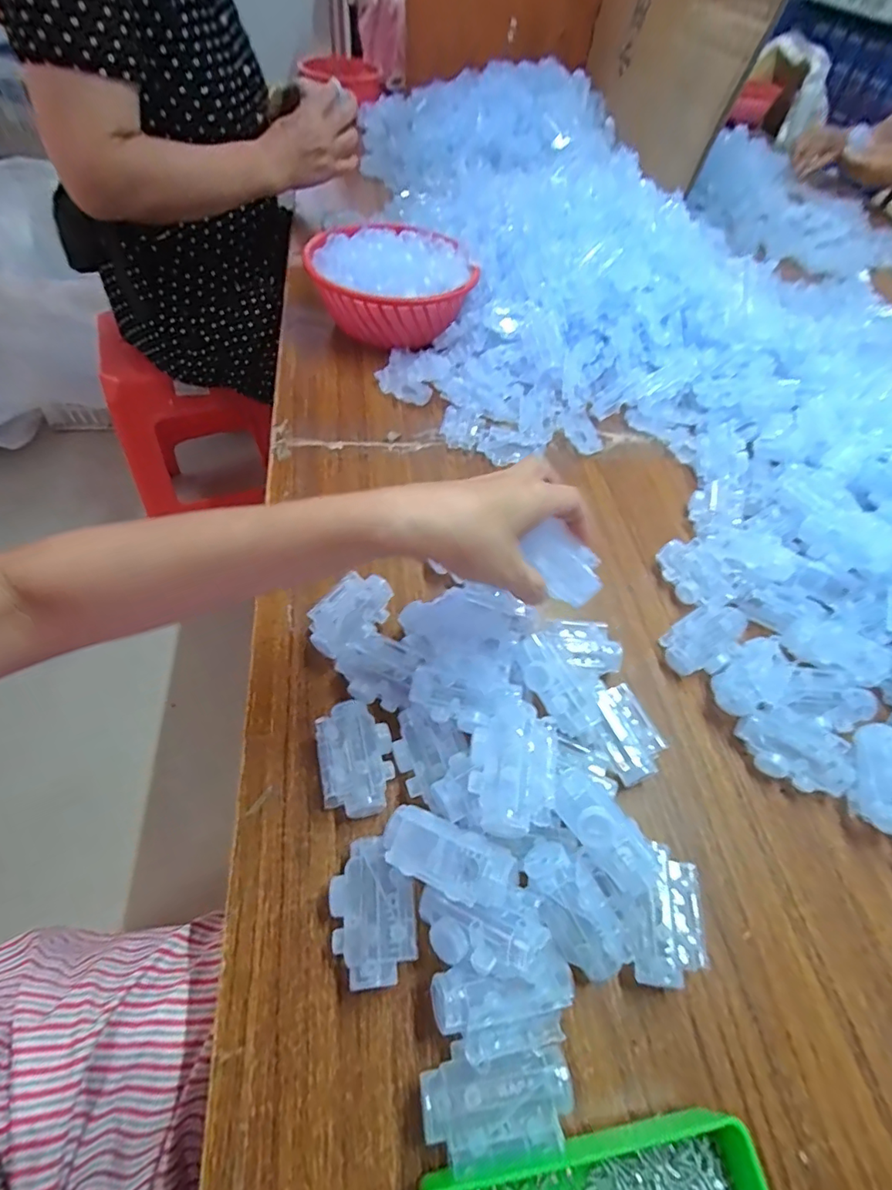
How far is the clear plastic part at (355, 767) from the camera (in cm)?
33.5
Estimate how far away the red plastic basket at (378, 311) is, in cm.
63.5
